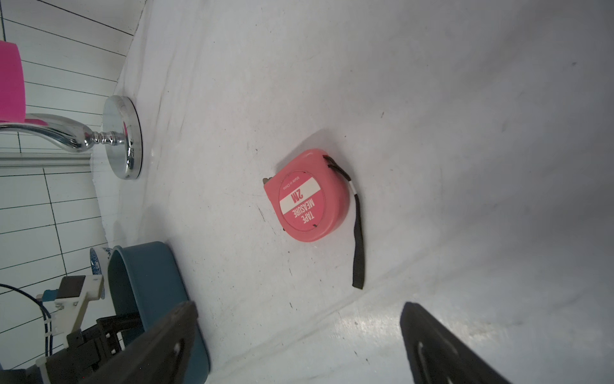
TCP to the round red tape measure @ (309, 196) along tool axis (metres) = 0.073
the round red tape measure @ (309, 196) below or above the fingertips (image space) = above
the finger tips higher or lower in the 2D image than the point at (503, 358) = higher
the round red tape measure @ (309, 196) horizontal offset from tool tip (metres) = 0.006 right
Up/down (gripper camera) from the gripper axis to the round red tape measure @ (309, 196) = up
